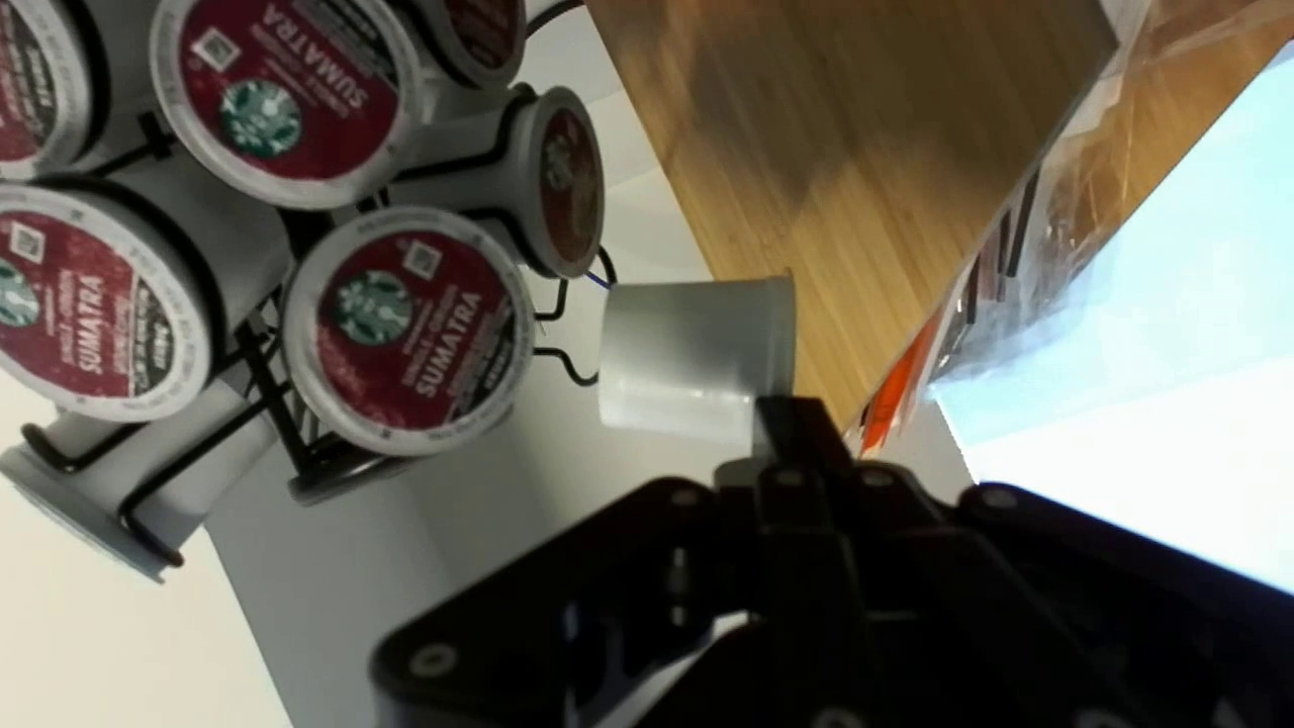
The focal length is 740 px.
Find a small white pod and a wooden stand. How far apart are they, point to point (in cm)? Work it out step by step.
Small white pod: pixel (691, 354), depth ~ 17.7 cm
Wooden stand: pixel (810, 130), depth ~ 26.3 cm
Difference across the image ~ 9.3 cm
Depth difference = 26.3 - 17.7 = 8.6 cm
Distance = sqrt(difference across the image**2 + depth difference**2) = sqrt(9.3**2 + 8.6**2) = 12.7 cm
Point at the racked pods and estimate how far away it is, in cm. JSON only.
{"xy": [408, 328], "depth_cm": 15.1}
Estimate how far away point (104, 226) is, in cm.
13.9
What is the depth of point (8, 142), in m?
0.151
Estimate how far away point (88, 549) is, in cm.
46.5
